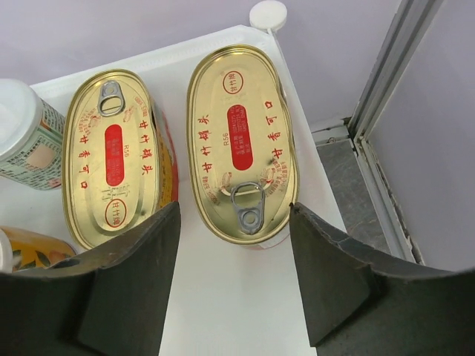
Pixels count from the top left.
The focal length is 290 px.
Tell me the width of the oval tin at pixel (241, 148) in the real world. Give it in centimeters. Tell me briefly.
Just about 6.9 centimeters.
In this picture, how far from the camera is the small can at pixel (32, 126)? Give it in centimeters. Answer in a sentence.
It's 19.7 centimeters away.
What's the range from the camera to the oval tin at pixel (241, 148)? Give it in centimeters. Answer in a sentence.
It's about 19.2 centimeters away.
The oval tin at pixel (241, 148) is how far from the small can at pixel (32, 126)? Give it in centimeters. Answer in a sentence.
It comes to 14.4 centimeters.
